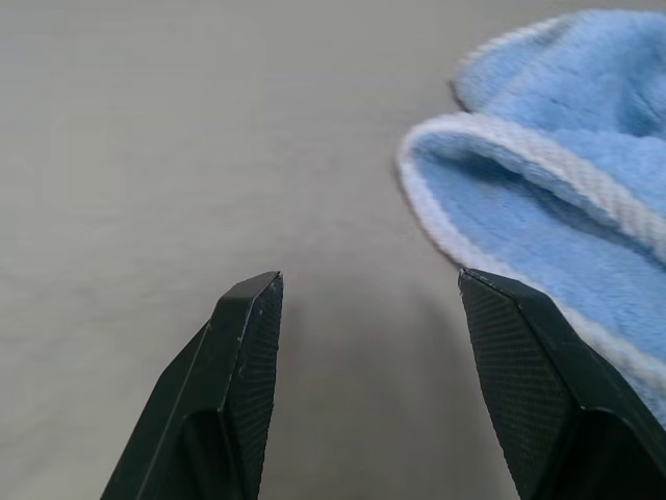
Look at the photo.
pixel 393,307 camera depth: 13.2 centimetres.
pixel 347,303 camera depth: 13.2 centimetres.
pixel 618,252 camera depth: 12.7 centimetres.
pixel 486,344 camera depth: 8.7 centimetres.
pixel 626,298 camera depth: 11.9 centimetres.
